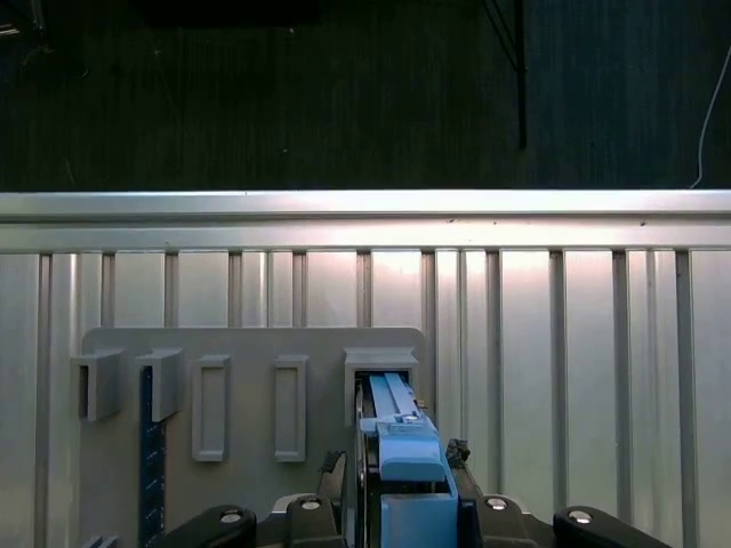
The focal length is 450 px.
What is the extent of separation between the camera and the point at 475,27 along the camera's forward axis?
1.119 m

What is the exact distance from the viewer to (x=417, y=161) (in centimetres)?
110.0

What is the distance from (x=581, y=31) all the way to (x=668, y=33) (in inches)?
8.79

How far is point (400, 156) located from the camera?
1.100 metres

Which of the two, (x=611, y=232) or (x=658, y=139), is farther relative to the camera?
(x=658, y=139)

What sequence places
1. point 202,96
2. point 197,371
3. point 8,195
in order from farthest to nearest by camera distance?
point 202,96
point 8,195
point 197,371

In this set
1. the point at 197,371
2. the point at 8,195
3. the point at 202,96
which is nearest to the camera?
the point at 197,371

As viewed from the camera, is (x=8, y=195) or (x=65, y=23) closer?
(x=8, y=195)

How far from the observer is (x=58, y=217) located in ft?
0.909

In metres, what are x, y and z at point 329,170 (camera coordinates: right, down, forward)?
(-0.088, -0.263, 1.097)

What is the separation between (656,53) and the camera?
3.713ft

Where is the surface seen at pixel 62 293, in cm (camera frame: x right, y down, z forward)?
(-18.7, 0.9, 27.6)

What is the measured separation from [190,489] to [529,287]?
237 millimetres

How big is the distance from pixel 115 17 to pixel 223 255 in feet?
3.843

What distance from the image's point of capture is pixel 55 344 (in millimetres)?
274

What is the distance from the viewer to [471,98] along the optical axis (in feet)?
3.641

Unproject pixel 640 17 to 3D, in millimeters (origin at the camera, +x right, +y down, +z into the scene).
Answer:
(699, -666, 1136)

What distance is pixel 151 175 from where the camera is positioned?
1096 mm

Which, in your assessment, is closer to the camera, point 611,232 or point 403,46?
point 611,232

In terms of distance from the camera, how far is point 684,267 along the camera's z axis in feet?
0.925

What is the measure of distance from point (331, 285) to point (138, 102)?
1078mm

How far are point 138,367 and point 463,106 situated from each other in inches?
41.41

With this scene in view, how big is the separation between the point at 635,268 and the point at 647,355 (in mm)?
54
